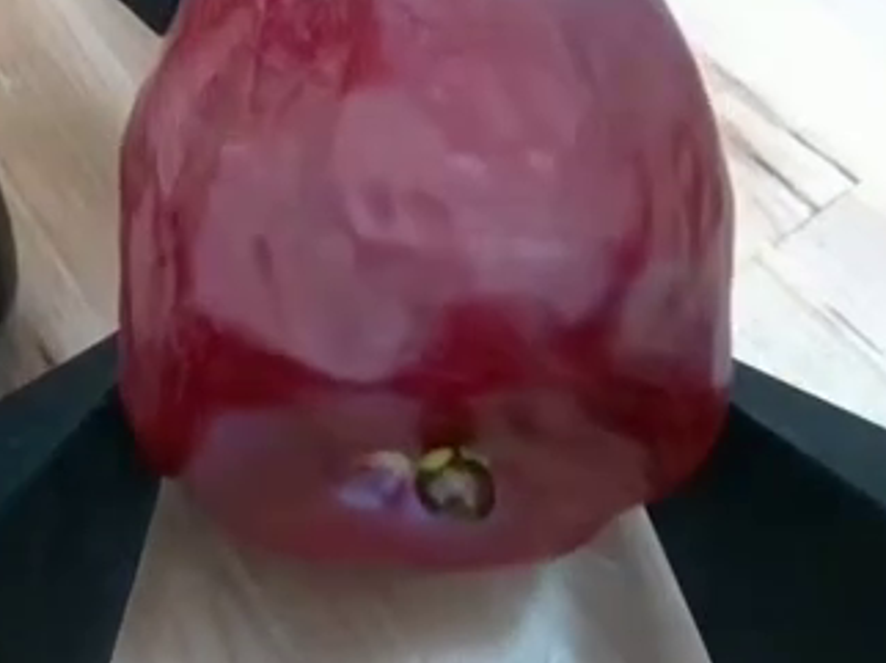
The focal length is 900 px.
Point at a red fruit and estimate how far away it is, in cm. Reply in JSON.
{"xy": [430, 199], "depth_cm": 6.9}
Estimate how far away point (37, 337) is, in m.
0.12
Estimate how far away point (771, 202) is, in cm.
14.0
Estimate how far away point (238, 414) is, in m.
0.07
